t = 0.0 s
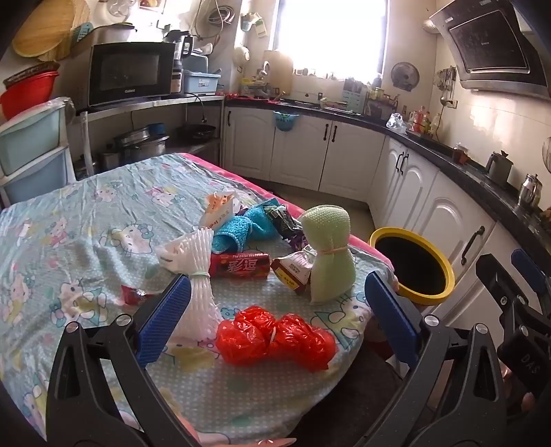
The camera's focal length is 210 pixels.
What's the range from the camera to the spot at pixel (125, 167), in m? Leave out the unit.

0.575

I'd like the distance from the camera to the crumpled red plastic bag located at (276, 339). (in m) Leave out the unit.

0.179

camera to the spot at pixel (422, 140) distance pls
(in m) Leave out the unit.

0.883

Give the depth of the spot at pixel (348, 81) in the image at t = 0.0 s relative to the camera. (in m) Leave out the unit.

1.626

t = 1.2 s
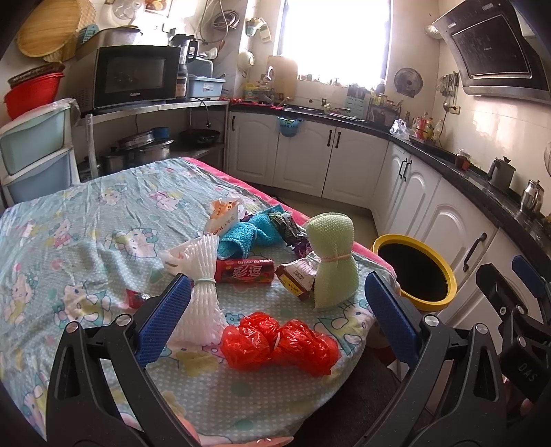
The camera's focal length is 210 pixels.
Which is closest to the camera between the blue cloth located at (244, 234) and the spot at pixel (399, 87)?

blue cloth located at (244, 234)

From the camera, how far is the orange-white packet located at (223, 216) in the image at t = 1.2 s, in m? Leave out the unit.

0.348

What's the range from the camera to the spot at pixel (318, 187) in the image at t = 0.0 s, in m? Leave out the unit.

1.697

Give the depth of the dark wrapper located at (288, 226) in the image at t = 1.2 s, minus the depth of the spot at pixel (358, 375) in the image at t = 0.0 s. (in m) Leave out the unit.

0.158

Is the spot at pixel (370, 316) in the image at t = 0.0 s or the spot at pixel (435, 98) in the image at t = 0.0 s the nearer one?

spot at pixel (370, 316) in the image at t = 0.0 s

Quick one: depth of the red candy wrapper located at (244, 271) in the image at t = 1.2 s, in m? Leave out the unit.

0.289

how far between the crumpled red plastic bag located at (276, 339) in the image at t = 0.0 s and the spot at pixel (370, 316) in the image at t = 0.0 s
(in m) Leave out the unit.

0.171

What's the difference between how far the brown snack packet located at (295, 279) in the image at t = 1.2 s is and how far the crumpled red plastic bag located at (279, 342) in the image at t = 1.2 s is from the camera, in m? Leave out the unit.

0.091

